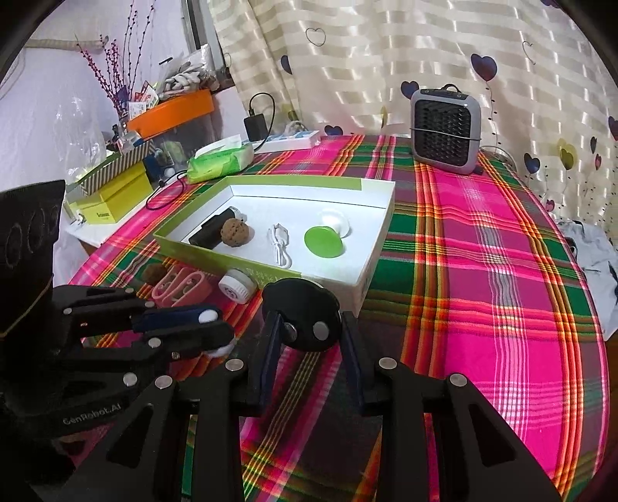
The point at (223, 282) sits 177 mm from the camera.
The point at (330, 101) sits 471 mm from the camera.
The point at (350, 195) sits 262 mm from the camera.
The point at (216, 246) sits 254 mm from the camera.
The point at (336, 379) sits 132 mm from the camera.
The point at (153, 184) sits 558 mm from the camera.
